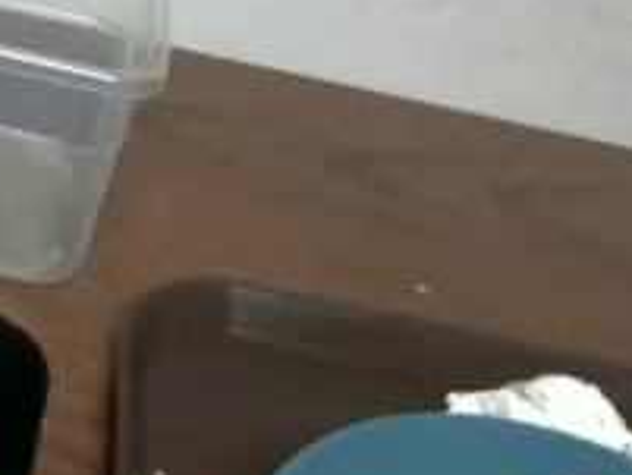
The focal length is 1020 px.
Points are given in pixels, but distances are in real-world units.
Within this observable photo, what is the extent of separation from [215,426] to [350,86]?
33.9cm

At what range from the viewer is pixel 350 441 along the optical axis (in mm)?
309

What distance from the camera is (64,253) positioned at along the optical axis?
1.242 ft

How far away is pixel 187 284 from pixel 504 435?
13.1 centimetres

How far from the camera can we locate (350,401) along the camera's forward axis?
392 millimetres

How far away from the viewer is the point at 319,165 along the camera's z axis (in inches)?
21.65

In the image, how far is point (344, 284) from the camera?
46.3cm

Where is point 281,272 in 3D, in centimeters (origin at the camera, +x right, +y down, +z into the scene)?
(-1.7, 1.5, 45.4)

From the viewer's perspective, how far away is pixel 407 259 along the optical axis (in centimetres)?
49.9

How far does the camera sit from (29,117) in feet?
1.11

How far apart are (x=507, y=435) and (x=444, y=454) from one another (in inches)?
0.79

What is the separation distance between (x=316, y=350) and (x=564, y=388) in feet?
0.29

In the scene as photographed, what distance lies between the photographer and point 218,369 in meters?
0.38

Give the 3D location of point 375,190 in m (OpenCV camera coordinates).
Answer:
(0.028, -0.025, 0.546)

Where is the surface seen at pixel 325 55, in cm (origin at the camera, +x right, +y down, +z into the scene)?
(0.4, -11.1, 63.6)

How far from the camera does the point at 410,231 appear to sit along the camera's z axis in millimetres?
524
